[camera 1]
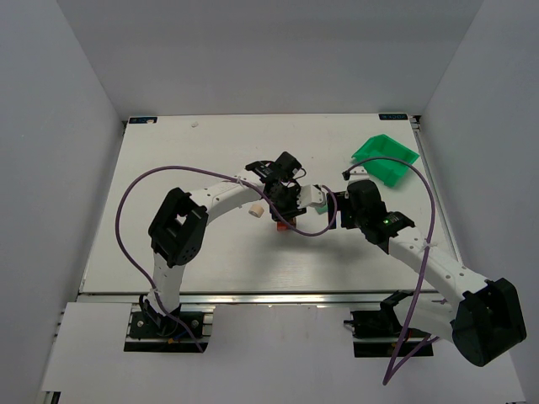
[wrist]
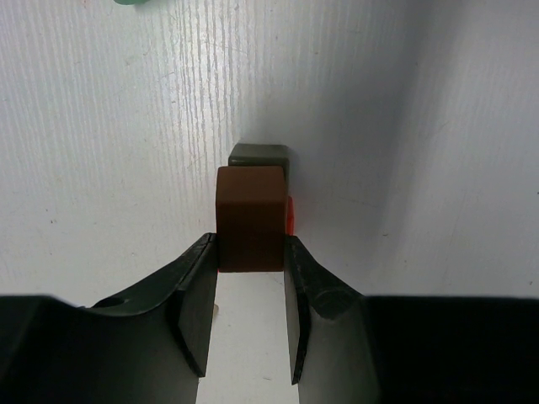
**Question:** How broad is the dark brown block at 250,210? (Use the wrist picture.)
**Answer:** Close to 0.029 m.

